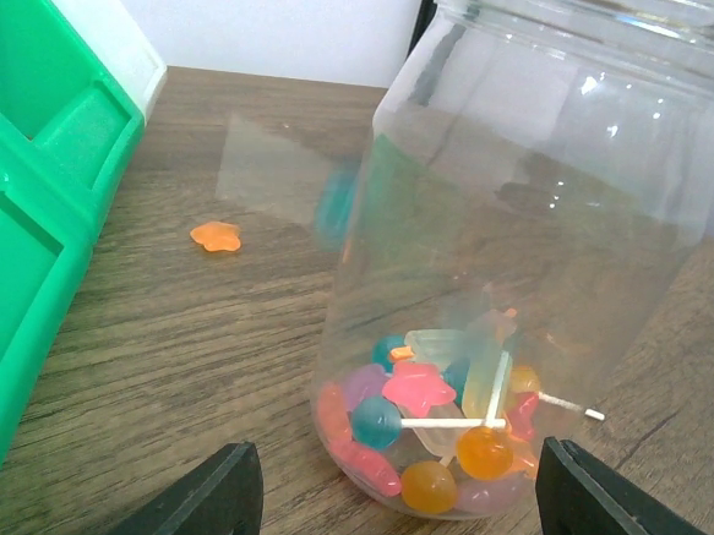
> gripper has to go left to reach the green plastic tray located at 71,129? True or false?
True
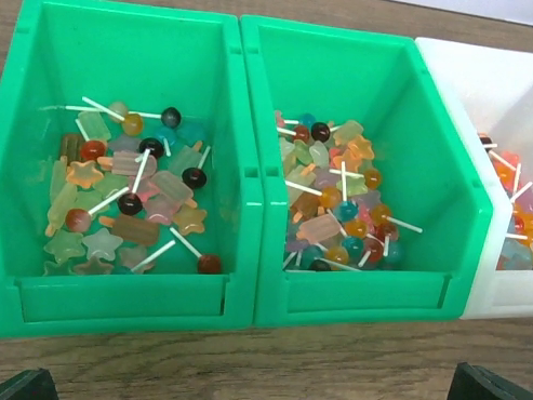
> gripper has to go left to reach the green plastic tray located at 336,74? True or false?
False
